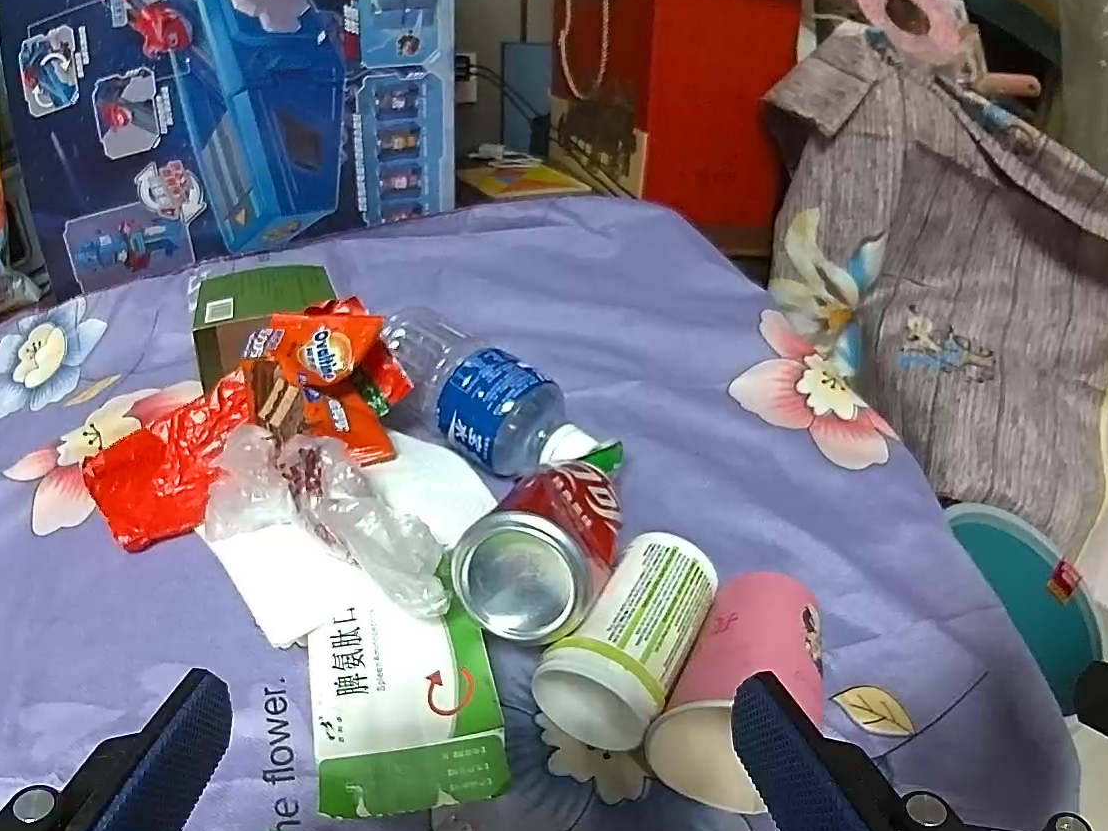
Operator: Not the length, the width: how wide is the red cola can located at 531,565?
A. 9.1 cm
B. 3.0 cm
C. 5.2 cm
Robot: C
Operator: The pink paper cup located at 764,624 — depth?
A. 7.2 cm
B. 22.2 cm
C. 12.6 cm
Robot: B
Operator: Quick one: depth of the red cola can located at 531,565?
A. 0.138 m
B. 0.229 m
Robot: B
